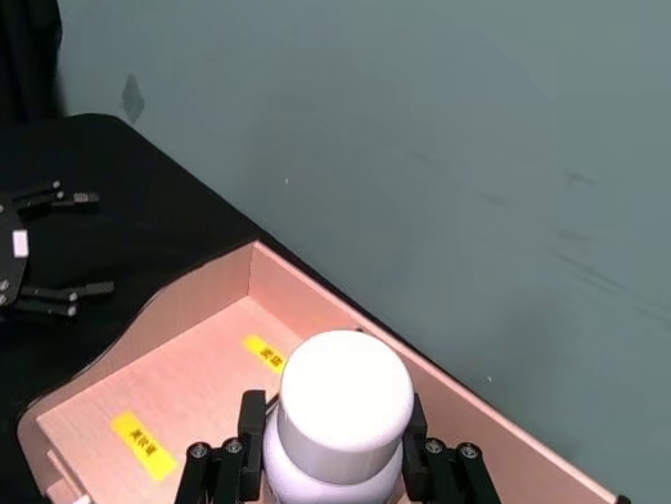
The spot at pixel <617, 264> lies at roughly 36 cm from the camera.
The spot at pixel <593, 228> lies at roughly 36 cm from the camera.
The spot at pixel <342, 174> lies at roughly 51 cm from the camera.
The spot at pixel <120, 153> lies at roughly 70 cm from the camera.
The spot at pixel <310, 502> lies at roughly 13 cm from the camera.
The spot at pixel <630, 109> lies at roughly 32 cm from the camera.
